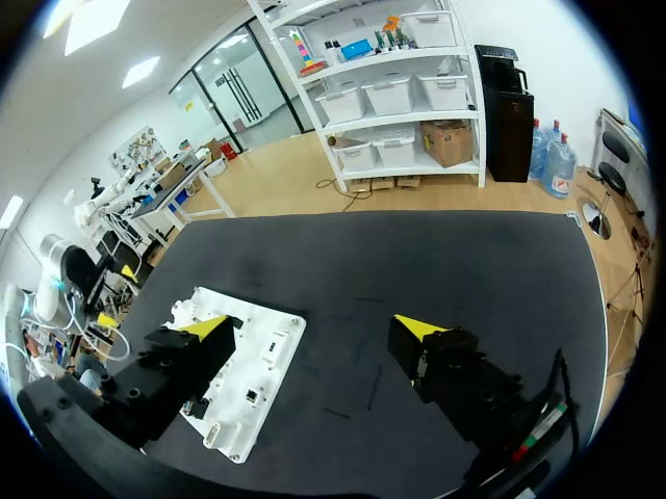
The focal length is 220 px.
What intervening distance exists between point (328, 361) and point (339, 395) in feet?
0.16

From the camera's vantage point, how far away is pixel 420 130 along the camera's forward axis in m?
1.26

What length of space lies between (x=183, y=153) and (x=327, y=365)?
11.585 feet

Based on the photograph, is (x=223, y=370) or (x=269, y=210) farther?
(x=269, y=210)

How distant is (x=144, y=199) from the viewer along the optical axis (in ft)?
5.88

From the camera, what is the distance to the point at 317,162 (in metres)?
2.20

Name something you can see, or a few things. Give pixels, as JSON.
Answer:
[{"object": "board", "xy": [234, 359]}]

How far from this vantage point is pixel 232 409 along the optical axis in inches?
9.21

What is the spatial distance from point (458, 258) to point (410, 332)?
0.800 ft

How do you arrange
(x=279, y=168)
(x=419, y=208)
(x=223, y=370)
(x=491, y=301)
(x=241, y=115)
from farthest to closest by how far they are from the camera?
1. (x=241, y=115)
2. (x=279, y=168)
3. (x=419, y=208)
4. (x=223, y=370)
5. (x=491, y=301)

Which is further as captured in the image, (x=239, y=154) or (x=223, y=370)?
(x=239, y=154)

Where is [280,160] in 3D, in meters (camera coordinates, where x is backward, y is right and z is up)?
(-2.643, -0.520, 1.059)

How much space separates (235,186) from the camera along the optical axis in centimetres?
267.5

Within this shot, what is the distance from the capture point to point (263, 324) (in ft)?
1.05

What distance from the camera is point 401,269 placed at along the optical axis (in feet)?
0.98

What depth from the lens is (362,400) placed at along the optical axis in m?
0.20

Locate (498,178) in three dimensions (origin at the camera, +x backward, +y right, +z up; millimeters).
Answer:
(-1129, 1255, 462)

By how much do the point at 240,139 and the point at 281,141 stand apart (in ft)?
2.53
